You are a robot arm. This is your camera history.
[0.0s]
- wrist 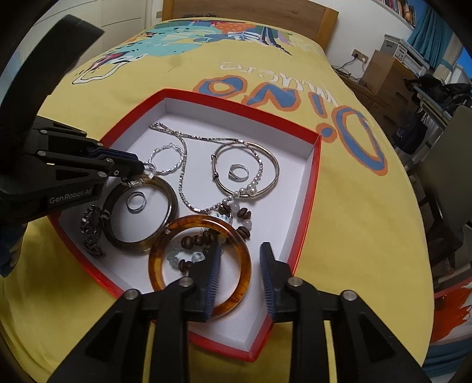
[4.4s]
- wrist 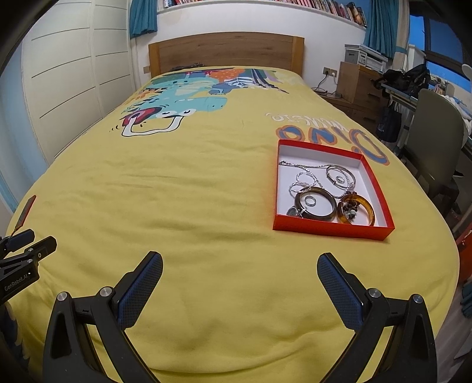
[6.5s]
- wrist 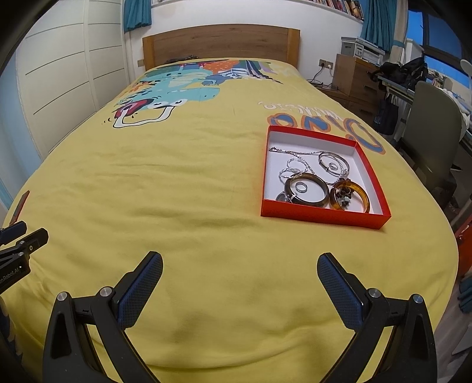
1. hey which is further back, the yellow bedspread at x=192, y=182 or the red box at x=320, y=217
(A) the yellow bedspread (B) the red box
(A) the yellow bedspread
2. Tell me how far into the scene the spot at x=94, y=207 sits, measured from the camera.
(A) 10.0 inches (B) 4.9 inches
(A) 10.0 inches
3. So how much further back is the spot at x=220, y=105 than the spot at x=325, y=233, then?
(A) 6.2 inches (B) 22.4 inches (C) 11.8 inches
(C) 11.8 inches
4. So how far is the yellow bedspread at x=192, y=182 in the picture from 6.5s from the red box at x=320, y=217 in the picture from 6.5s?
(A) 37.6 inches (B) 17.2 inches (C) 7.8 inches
(C) 7.8 inches
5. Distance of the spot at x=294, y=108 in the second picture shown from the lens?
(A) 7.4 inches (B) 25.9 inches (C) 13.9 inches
(B) 25.9 inches
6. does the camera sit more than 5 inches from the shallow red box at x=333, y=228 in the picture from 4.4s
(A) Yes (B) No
(A) Yes
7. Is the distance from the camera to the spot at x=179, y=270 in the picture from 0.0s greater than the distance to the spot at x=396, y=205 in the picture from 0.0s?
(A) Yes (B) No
(B) No
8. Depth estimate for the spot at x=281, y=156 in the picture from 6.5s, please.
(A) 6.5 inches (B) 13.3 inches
(B) 13.3 inches
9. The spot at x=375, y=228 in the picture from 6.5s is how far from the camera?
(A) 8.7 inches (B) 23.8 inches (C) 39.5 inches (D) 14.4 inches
(A) 8.7 inches
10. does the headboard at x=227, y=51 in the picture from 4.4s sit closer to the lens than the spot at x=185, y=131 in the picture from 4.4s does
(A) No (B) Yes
(A) No
